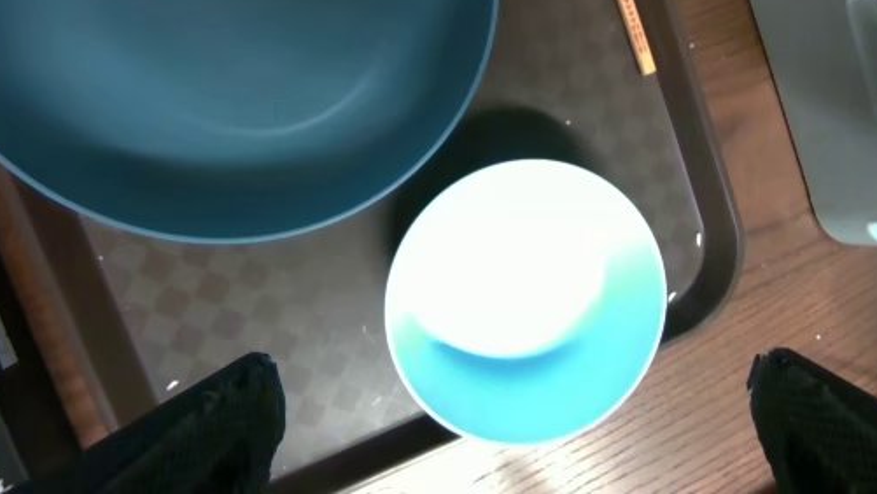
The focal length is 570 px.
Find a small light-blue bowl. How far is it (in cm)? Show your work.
Location: (519, 400)
Edge pixels: (526, 162), (526, 444)
Span in pixels = 444 - 162 = 282 px
Real span ~ 11.9 cm
Depth = focal length * real span / span in pixels = 570 * 11.9 / 282 = 24.1 cm
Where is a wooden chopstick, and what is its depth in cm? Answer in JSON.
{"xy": [643, 55], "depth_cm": 28.9}
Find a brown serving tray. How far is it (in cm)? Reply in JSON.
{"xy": [177, 307], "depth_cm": 24.6}
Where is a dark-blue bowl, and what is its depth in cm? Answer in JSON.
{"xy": [223, 18], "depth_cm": 24.7}
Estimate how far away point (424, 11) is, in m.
0.255
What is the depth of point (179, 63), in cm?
24.2
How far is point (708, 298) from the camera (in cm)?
29.8
